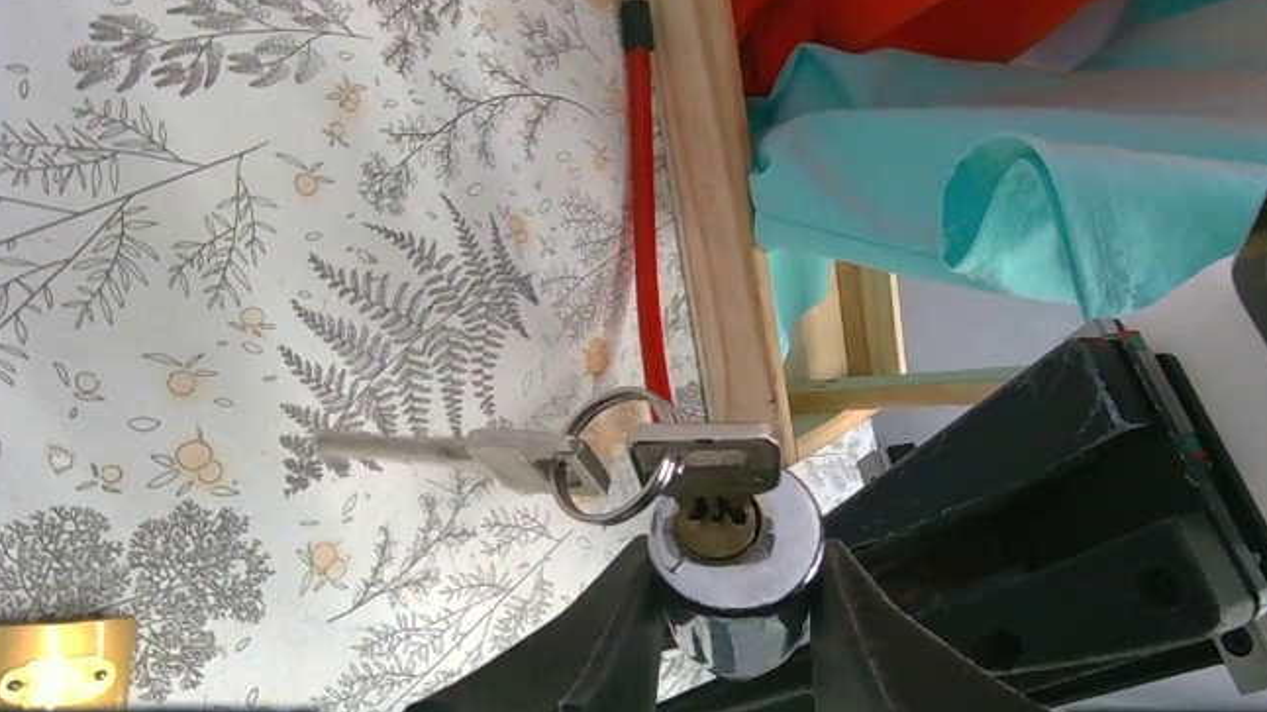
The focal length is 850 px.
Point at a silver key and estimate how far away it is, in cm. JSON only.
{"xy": [726, 456], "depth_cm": 11.5}
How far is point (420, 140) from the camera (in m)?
0.357
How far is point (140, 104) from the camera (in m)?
0.264
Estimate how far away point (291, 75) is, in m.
0.308
